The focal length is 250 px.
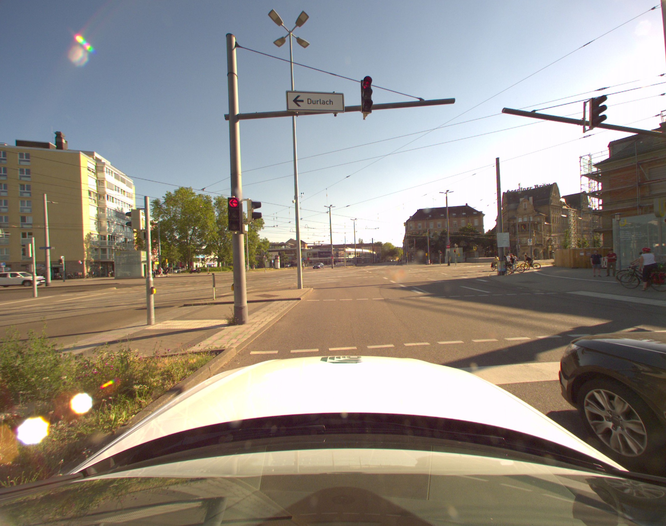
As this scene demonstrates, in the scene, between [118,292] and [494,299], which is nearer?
[494,299]

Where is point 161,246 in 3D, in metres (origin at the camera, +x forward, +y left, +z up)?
(52.67, 37.26, 3.06)

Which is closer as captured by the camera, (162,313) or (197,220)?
(162,313)

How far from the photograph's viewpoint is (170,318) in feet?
25.0

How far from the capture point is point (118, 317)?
8.03 meters

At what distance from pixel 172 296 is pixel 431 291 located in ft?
44.7

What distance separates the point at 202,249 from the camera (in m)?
67.9

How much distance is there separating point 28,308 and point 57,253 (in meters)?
49.1

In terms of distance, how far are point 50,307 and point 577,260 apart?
1581 inches

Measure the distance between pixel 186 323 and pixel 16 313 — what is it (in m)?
8.74

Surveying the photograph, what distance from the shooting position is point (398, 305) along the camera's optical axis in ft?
29.0

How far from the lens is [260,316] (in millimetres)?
7207

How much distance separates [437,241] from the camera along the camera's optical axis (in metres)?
79.4

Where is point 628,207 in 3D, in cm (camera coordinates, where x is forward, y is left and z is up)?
(2463, -2879, 529)

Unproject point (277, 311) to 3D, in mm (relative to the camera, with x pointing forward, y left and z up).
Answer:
(7837, 1901, -1547)

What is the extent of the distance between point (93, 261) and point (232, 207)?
6113 cm

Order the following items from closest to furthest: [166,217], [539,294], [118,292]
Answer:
[539,294] < [118,292] < [166,217]

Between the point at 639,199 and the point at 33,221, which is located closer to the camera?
the point at 639,199

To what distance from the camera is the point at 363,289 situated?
1421 cm

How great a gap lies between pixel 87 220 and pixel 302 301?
59157 millimetres

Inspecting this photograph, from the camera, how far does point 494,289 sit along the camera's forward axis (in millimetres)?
13460

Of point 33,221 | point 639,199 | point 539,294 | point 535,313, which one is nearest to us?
point 535,313

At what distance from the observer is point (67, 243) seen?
146 feet
